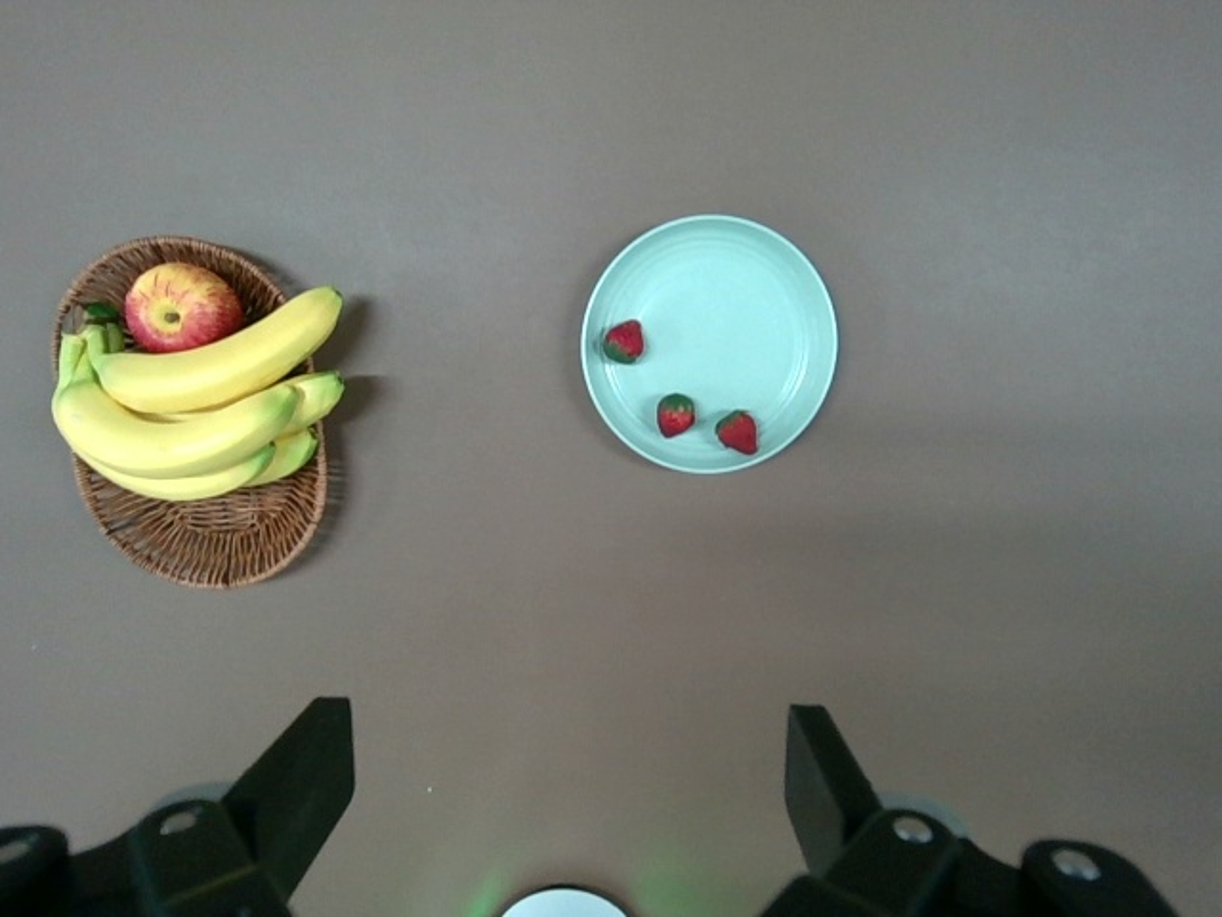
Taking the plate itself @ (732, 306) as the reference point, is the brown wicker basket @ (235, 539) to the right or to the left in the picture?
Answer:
left
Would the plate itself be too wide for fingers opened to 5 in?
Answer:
Yes.
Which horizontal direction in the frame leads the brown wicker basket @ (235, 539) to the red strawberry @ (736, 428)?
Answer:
right
